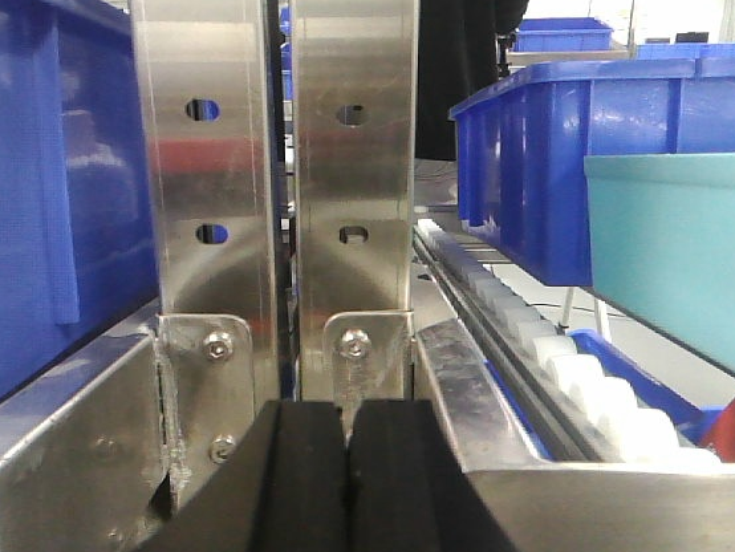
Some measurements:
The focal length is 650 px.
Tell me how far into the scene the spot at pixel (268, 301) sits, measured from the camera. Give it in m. Approximately 0.266 m.
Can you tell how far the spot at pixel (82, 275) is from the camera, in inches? Approximately 12.3 in.
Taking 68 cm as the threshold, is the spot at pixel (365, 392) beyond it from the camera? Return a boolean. False
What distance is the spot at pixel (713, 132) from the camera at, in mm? Approximately 488 mm.
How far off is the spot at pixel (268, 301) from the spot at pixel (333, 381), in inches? Approximately 1.8 in.
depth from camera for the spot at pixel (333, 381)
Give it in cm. Approximately 27.9 cm.
